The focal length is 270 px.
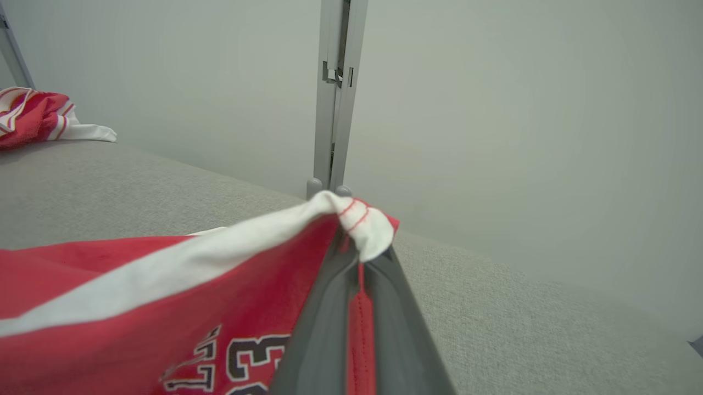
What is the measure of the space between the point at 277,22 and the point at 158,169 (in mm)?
347

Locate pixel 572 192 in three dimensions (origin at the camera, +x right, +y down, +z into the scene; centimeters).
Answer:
(42.1, -0.6, 50.6)

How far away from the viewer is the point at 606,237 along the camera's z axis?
52.5 centimetres

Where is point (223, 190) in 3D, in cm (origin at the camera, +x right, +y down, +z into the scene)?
(-17.1, -0.8, 36.2)

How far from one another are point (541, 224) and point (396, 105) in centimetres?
38.5

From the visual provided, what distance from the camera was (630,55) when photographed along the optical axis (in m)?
0.387

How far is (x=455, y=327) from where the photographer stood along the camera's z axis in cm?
23.1

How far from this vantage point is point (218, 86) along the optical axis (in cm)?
61.8

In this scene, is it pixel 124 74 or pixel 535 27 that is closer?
pixel 535 27

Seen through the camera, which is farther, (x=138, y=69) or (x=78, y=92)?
(x=78, y=92)

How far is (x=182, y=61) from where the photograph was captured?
0.611 metres

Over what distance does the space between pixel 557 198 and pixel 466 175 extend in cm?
17.5

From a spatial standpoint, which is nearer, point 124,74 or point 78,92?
point 124,74

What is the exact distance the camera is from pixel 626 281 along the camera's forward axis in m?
0.552

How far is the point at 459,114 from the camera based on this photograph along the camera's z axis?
0.500 metres

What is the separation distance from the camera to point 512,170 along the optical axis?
1.708 ft

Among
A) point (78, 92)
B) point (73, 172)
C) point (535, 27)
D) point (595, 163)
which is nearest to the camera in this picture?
point (73, 172)

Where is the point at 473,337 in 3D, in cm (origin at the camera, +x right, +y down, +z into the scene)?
(10.3, 12.0, 22.6)

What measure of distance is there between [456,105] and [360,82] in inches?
7.33

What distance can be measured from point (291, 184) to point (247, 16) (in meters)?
0.370

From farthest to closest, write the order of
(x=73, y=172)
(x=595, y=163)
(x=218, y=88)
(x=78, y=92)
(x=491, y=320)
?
(x=78, y=92) → (x=218, y=88) → (x=595, y=163) → (x=73, y=172) → (x=491, y=320)

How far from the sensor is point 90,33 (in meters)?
0.648

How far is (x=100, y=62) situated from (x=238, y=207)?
0.729 meters
